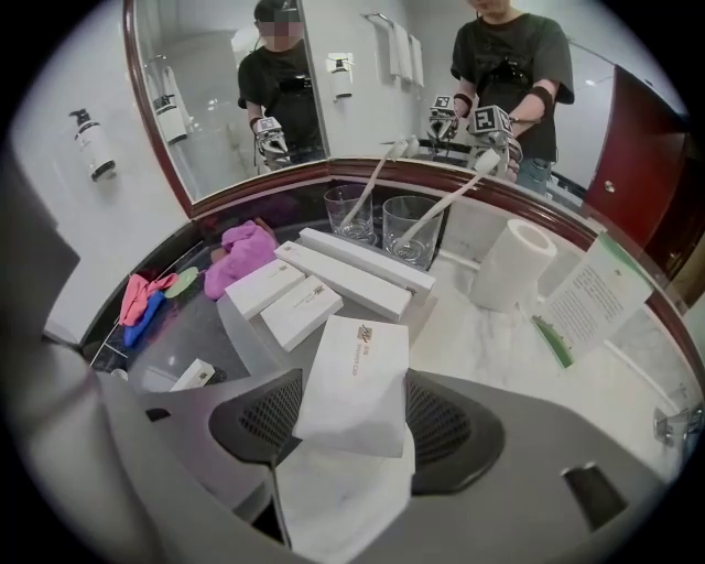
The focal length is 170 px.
The estimated depth of point [425, 384] from the camera is 8 cm.
The estimated depth of the packet near [358, 380] from the camera is 10 cm.
The estimated depth of point [411, 259] from the camera is 23 cm.
The estimated depth of the tray near [237, 332] from the camera is 15 cm.
The estimated depth of point [485, 359] from the camera is 15 cm.
